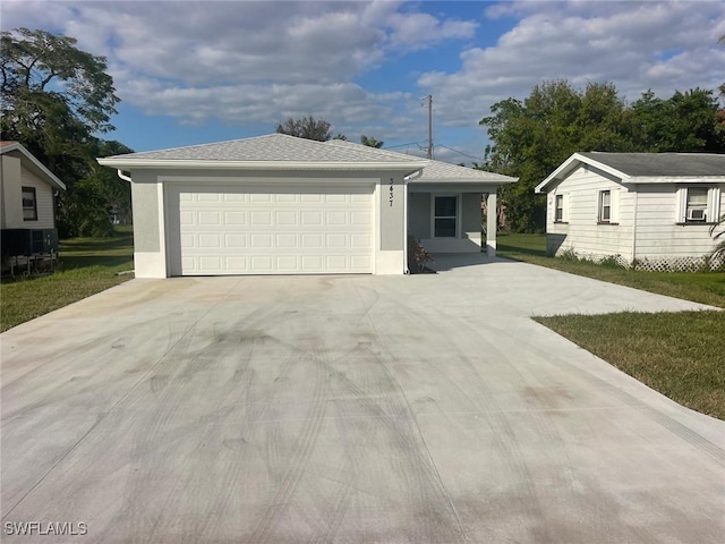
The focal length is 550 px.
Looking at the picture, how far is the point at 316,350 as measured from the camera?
21.5 ft

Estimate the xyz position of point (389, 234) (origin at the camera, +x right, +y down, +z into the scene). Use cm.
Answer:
(65, -93, 1350)

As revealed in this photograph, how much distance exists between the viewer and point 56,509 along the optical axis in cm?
325

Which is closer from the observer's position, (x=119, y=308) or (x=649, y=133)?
(x=119, y=308)

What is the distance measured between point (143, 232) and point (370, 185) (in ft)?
18.2

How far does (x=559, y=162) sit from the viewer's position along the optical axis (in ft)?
118

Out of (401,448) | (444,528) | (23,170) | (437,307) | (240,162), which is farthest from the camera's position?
(23,170)

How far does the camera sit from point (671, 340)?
6.96 meters

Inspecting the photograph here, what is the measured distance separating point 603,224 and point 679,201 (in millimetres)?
2349

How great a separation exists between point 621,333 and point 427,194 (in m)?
12.7

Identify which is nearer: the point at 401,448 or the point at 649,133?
the point at 401,448

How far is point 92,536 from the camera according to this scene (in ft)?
9.80

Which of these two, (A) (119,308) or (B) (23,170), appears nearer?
(A) (119,308)

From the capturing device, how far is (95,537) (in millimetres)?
2979

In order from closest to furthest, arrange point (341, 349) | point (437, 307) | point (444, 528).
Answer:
point (444, 528)
point (341, 349)
point (437, 307)

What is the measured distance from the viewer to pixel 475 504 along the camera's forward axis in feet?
10.8

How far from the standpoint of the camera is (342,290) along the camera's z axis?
36.2 feet

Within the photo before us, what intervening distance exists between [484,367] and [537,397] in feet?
3.05

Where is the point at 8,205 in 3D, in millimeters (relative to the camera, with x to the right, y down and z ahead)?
(-11305, -2116, 17531)

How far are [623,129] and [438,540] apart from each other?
129 feet

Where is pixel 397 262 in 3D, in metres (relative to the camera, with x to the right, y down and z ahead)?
(0.86, -0.24, 13.64)

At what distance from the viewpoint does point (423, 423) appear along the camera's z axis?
4.50 meters

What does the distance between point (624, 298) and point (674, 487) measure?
24.3 ft
